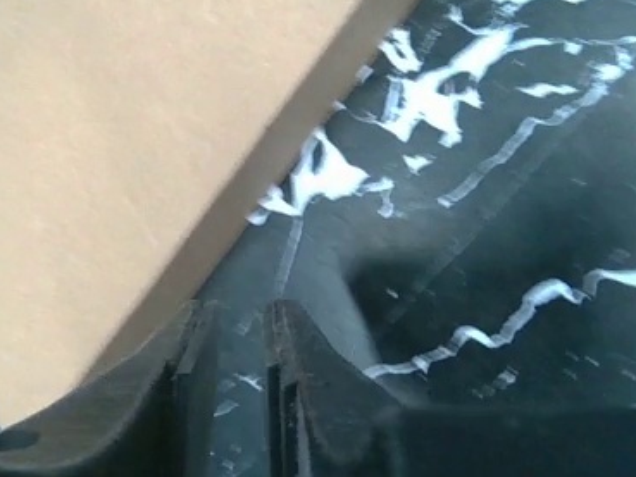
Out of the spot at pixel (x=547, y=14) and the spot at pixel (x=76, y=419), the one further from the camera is the spot at pixel (x=547, y=14).
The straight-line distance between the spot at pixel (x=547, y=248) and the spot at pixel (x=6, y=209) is 16 centimeters.
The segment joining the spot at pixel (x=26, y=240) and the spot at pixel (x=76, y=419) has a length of 13 centimeters.
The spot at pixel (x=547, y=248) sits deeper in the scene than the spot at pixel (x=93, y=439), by 10 centimeters.
